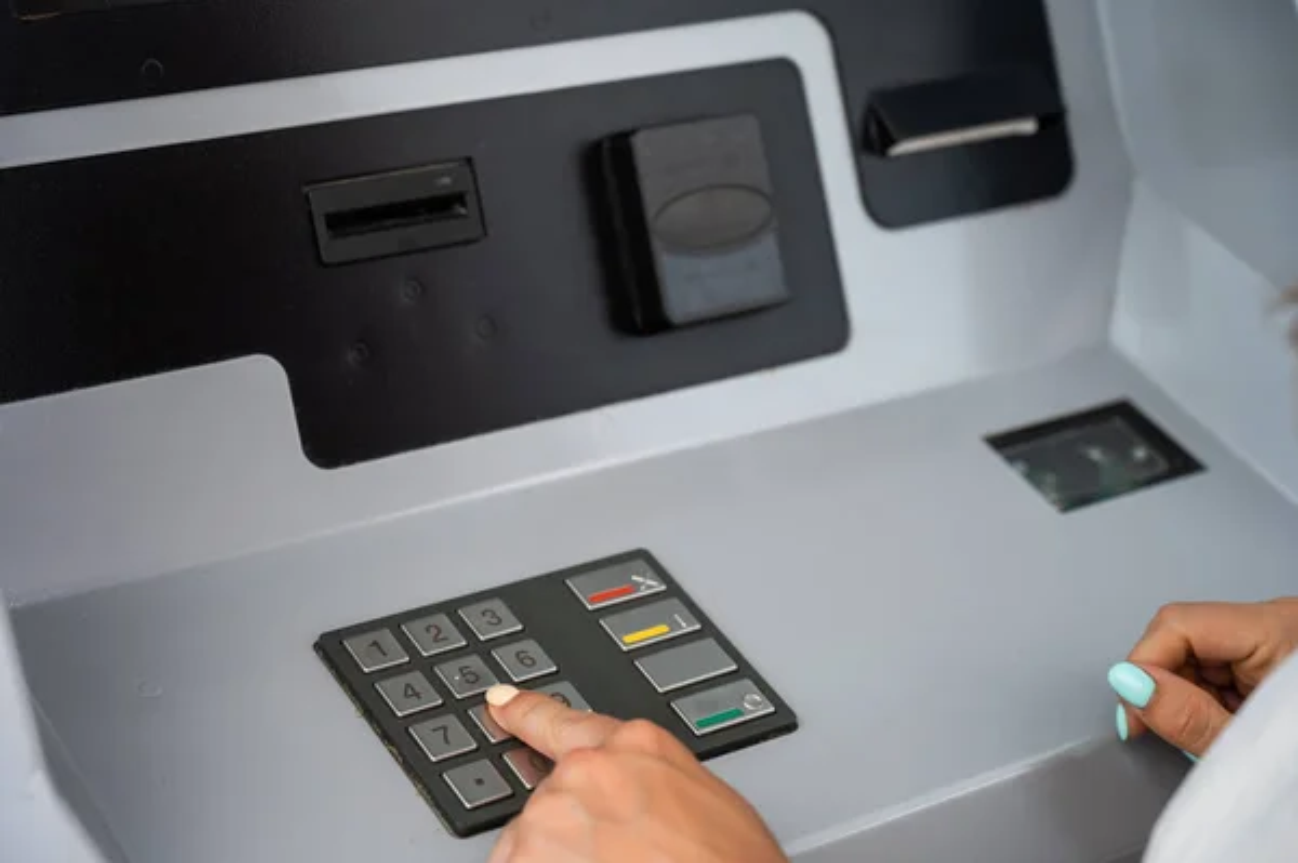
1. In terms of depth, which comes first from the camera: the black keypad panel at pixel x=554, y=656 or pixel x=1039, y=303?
the black keypad panel at pixel x=554, y=656
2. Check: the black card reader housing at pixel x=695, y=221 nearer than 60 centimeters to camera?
no
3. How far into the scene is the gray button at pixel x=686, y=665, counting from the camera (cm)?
108.4 centimeters
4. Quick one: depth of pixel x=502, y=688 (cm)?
104.2 centimeters
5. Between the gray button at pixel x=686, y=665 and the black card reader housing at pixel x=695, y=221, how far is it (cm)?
22.0 centimeters
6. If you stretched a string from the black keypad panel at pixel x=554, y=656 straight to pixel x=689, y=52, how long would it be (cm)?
30.4 centimeters
